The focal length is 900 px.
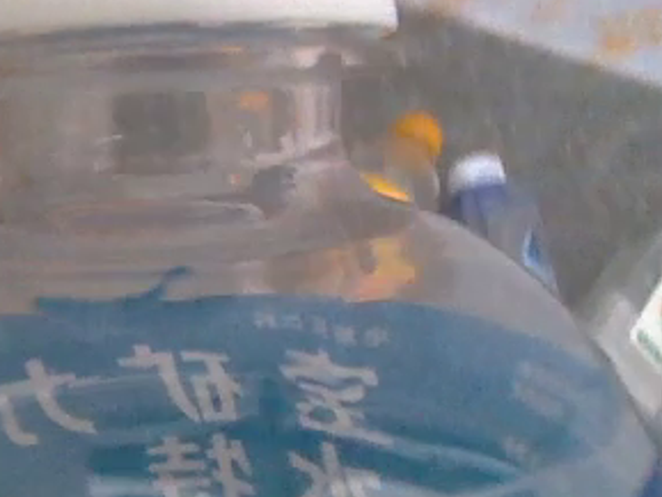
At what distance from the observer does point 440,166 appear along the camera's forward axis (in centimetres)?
58.9

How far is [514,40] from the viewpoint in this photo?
0.690 meters

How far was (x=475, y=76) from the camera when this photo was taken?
2.129 ft

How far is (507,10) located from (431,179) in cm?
21.6

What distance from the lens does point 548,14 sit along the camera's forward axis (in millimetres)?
677

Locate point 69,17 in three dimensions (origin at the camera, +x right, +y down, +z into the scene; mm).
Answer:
(-22, -20, 74)

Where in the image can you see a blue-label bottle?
(163, 422)

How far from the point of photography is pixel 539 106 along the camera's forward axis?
0.668 meters

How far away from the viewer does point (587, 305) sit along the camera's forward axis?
571mm

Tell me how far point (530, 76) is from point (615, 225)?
12.3 centimetres

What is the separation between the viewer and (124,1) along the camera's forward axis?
2.89 inches

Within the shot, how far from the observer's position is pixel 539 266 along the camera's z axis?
52.9cm

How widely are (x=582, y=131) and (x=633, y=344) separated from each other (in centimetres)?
21.1

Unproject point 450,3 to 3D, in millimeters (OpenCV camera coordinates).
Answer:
(84, -176, 658)
